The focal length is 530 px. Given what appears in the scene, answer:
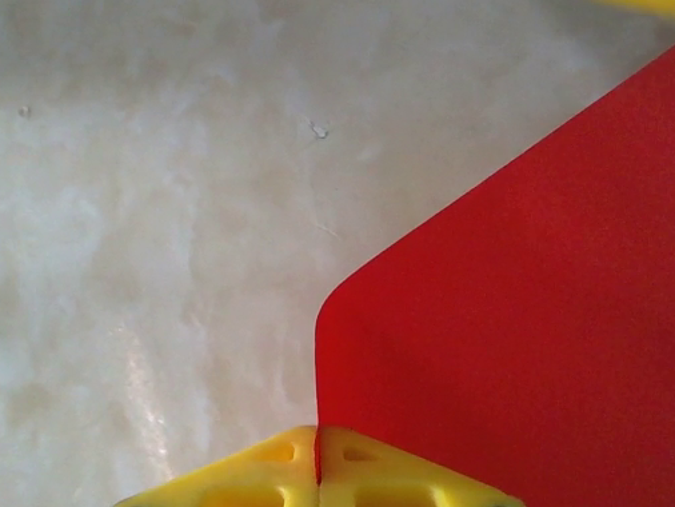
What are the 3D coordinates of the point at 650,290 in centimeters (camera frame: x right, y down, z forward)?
(7.4, 0.9, 12.7)

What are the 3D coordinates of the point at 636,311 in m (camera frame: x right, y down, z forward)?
(0.071, 0.014, 0.126)

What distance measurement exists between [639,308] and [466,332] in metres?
0.041

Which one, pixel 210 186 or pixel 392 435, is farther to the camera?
pixel 210 186

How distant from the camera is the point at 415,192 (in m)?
0.148

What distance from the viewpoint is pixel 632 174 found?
13.7 centimetres

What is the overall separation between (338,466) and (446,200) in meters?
0.090

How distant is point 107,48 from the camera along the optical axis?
0.600 feet

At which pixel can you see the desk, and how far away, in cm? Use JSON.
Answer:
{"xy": [90, 199], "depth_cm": 16.4}

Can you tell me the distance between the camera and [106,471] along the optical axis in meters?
0.136

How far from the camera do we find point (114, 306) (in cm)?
15.1

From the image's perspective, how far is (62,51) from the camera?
186 millimetres

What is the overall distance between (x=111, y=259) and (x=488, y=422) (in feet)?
0.377

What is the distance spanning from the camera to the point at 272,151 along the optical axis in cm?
15.9

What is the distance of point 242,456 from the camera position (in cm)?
7.8

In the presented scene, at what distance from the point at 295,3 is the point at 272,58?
23mm
